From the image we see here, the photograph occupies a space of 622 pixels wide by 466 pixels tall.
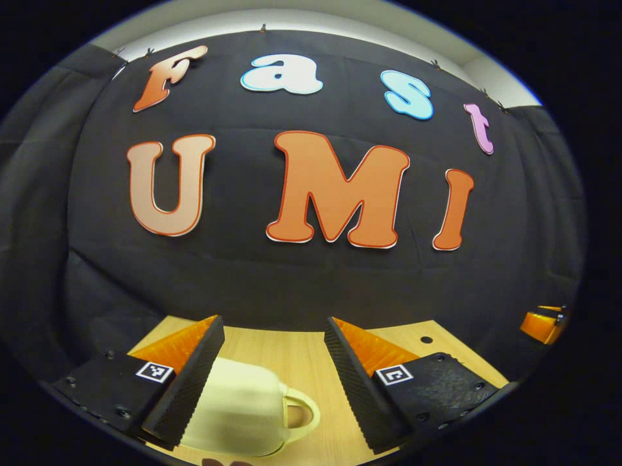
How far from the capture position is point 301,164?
0.34 m

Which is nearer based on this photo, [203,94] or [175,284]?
[203,94]

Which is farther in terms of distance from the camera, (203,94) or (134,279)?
(134,279)

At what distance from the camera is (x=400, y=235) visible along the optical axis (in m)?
0.37

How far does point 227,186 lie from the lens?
345 millimetres

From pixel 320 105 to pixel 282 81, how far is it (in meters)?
0.09

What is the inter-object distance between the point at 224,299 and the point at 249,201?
0.27 m

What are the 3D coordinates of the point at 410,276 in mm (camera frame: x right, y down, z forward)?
(213, 99, 394)

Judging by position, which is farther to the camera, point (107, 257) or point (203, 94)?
point (107, 257)

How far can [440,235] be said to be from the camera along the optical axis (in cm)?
37.5

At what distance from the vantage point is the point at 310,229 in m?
0.37

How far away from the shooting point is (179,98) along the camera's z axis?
29.0 cm

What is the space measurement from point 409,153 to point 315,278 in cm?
32.9

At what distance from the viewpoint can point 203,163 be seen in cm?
32.9

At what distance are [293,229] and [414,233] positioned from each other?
23.4 centimetres

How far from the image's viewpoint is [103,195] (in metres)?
0.35

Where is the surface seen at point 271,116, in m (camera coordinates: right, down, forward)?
(-0.061, -0.234, 0.308)

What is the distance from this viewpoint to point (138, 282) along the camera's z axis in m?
0.43

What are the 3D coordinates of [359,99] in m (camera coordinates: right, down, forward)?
(0.105, -0.280, 0.306)

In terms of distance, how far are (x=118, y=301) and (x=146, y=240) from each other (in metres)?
0.43

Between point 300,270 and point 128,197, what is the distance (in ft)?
1.50
